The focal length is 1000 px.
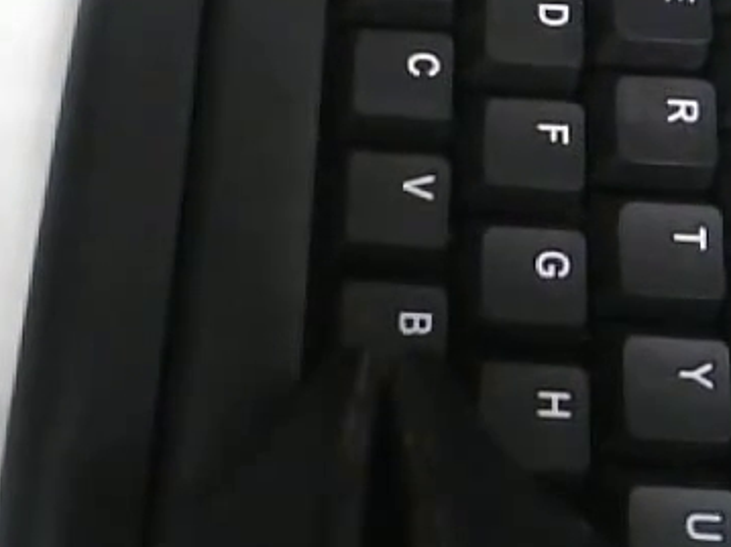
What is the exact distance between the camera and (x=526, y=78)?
0.145 metres

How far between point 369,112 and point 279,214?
0.064ft

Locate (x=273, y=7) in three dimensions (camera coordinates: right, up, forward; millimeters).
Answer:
(-14, 39, 146)

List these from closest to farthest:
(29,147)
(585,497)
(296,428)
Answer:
1. (296,428)
2. (585,497)
3. (29,147)

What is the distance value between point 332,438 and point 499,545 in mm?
24

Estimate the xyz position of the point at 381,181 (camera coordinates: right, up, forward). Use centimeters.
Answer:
(0.2, 1.3, 14.0)

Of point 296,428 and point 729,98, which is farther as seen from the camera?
point 729,98

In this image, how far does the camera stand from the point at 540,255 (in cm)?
13.9

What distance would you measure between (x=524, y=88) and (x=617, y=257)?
2.8cm

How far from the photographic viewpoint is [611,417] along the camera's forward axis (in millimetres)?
134

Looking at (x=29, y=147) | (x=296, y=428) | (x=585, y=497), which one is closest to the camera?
(x=296, y=428)

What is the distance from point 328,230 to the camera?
0.458 feet

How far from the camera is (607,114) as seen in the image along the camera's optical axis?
0.144 m

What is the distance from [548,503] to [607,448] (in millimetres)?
56

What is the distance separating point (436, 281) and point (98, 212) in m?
0.049

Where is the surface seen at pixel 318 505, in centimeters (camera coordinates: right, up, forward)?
(-0.4, -1.8, 8.2)

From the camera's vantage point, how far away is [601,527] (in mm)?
132

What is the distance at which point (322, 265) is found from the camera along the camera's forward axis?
139 mm

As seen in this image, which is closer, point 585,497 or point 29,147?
point 585,497

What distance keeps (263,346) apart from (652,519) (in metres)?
0.054

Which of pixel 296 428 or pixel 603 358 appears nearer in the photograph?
pixel 296 428

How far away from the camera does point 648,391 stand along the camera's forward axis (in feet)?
0.441

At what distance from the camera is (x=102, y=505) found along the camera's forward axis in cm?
13.2
